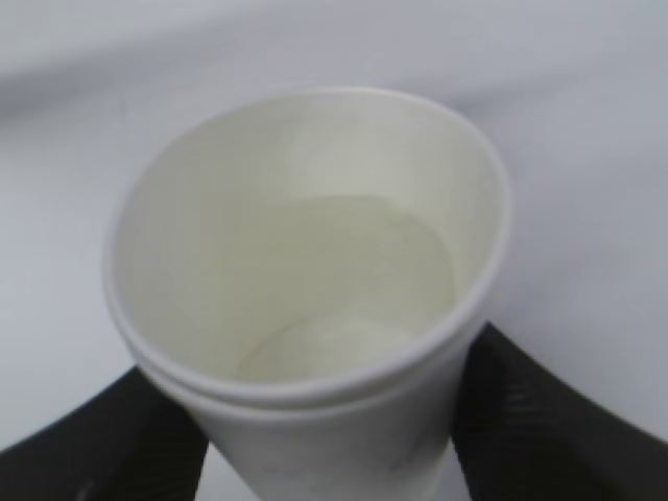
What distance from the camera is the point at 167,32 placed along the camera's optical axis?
0.438 metres

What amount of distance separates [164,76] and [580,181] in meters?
0.298

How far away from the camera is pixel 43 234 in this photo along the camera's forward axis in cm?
28.1

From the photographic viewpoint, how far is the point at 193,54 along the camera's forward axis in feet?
1.337

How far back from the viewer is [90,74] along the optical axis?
401mm

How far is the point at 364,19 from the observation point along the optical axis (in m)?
0.422

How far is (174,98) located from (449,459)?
0.979 feet

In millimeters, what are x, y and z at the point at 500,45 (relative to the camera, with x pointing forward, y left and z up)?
(370, -118, 134)

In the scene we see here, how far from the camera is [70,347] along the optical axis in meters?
0.228

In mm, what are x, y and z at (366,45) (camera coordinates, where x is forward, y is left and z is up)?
(392, -23, 142)

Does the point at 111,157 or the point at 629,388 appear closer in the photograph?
the point at 629,388

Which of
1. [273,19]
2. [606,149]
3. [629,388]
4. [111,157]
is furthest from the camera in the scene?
[273,19]

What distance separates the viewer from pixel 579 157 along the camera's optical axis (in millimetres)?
280

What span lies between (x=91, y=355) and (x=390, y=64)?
269mm

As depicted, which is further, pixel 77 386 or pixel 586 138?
pixel 586 138

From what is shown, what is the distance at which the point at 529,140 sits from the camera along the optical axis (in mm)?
294

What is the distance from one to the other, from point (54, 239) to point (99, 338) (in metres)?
0.079

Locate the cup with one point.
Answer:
(314, 240)
